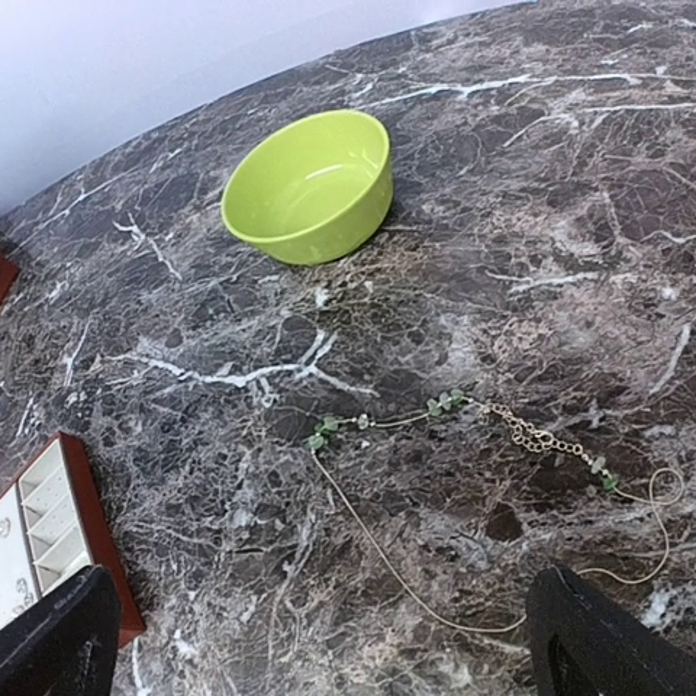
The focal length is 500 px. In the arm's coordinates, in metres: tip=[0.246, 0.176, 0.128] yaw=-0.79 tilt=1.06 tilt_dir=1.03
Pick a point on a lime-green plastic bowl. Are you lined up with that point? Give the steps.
Lime-green plastic bowl: pixel (308, 196)
Going straight down, the gripper lands at: (440, 610)
Error right in the picture ~ -0.058 m
Error up in the picture ~ 0.261 m
Picture right, in the arm's axes = (cos(yaw), sin(yaw)) = (cos(-0.79), sin(-0.79)) = (0.704, -0.710)
Picture up, in the arm's axes = (-sin(yaw), cos(yaw)) = (0.710, 0.704)
Move = error right * picture right + error up * picture up = -0.058 * (0.704, -0.710) + 0.261 * (0.710, 0.704) = (0.144, 0.225) m
Goal = tip + move = (0.246, 0.176) + (0.144, 0.225) = (0.390, 0.401) m
Distance to move = sqrt(0.144**2 + 0.225**2) = 0.267 m
Lined up (within 0.02 m)? 0.267 >= 0.02, so no
